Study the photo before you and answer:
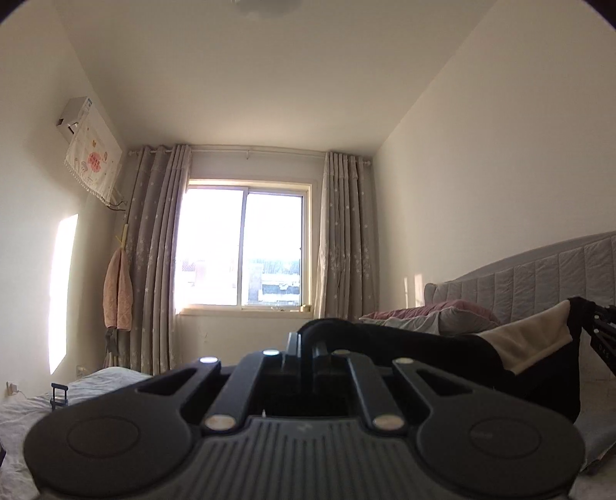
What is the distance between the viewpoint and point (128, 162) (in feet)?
7.92

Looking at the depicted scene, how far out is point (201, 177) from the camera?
2.60 metres

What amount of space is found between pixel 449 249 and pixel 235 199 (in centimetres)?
202.3

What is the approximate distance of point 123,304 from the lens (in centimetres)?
203.9

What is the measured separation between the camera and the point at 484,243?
4.318 ft

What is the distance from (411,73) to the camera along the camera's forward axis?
5.325ft

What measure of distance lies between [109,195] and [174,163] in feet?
2.52

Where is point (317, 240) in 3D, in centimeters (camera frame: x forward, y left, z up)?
(272.8, -12.6, 29.1)

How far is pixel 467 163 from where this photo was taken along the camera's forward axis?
4.683 feet

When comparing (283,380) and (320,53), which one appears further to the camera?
(320,53)

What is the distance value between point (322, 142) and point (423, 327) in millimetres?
2205

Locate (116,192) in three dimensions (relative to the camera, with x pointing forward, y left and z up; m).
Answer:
(2.134, 1.697, 0.710)

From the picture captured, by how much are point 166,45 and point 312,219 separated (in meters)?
2.03

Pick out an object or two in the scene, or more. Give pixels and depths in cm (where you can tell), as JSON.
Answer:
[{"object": "padded headboard", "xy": [539, 269], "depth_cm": 89.1}, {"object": "grey bed", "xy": [100, 380], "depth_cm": 111.1}, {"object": "small black stand", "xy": [58, 394]}, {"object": "window", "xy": [242, 246]}]

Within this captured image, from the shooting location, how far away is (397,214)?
237.7 centimetres

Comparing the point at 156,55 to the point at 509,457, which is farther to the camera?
the point at 156,55

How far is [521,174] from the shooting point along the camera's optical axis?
1.02 metres
